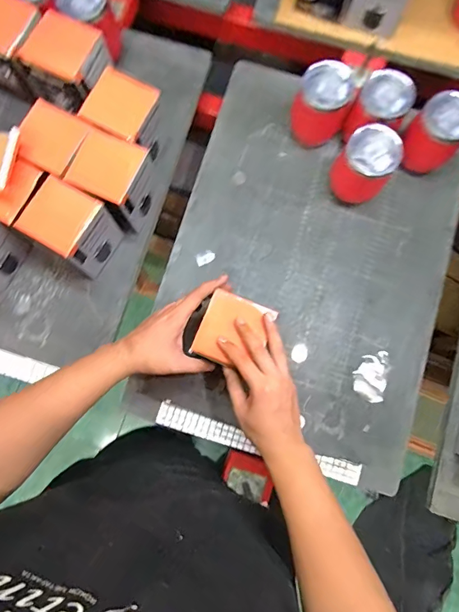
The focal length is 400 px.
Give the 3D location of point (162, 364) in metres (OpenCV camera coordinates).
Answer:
(-0.088, 0.076, 0.528)

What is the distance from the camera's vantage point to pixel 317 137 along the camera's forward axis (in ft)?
2.203

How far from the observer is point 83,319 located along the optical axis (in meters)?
0.649

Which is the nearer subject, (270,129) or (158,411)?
(158,411)

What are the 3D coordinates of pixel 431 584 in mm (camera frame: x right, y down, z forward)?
(662, 913, 1322)

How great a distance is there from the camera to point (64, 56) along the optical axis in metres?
0.619

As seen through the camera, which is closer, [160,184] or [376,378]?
[376,378]

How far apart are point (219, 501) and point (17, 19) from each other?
2.557ft

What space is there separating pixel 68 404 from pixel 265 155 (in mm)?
507

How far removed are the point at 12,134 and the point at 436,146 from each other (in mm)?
639

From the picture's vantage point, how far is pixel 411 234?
680 mm

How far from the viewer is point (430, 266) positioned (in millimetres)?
668

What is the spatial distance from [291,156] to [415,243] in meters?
0.258

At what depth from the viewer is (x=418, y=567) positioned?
52.20 inches

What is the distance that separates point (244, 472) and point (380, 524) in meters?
0.994

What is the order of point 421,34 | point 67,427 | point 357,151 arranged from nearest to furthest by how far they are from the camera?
1. point 67,427
2. point 357,151
3. point 421,34

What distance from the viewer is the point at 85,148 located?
565 millimetres

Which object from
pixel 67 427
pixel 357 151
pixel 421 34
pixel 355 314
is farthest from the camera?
pixel 421 34

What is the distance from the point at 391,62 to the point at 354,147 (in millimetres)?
294

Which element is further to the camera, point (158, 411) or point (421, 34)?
point (421, 34)

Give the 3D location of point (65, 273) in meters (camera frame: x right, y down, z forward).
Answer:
(-0.273, -0.054, 0.670)

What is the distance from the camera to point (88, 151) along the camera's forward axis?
0.566m

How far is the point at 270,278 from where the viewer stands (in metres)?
0.669
